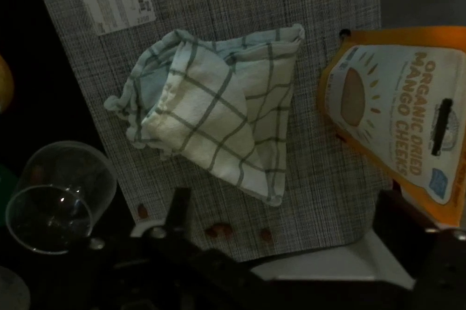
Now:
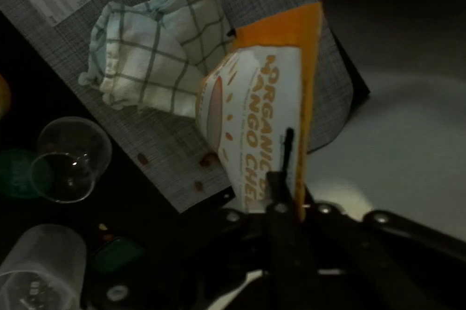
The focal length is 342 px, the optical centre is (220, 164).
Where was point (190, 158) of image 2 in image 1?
[197, 223]
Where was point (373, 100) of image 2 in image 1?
hidden
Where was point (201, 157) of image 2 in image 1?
[209, 225]
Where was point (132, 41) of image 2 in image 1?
[196, 79]
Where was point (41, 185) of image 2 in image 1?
[18, 221]
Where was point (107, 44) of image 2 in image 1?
[169, 74]
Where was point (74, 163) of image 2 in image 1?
[62, 199]
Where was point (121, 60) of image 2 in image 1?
[177, 96]
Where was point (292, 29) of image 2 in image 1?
moved
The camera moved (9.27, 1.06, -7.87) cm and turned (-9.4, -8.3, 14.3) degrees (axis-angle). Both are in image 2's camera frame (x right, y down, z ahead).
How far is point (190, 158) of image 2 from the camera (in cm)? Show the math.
Same point in image 1: (197, 223)
Lens distortion: small
Corrected for the turn = (197, 223) rotated by (9.4, 8.3, -14.3) degrees = (254, 165)
Parallax in x = 254 - 190 = 64 px
Pixels from centre = 254 - 220 = 34 px
Depth = (focal length × move right - pixels from centre × move ahead) / parallax = (342 × 9.27 - 34 × (-7.87)) / 64 = (3170.34 - (-267.58)) / 64 = 3437.92 / 64 = 53.7 cm
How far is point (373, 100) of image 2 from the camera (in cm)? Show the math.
Same point in image 1: hidden, so can't triangulate
Depth by eye ≈ 54.4 cm
